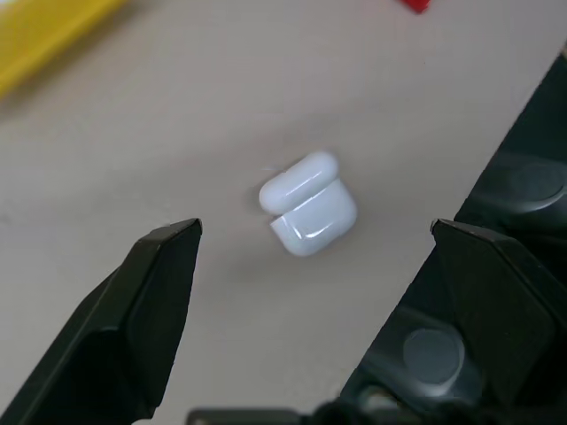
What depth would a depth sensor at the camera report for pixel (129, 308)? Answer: 6.1 centimetres
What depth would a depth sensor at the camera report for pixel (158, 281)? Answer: 6.9 centimetres
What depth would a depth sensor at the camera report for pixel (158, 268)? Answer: 6.9 centimetres
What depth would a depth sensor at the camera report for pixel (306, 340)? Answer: 20.2 centimetres
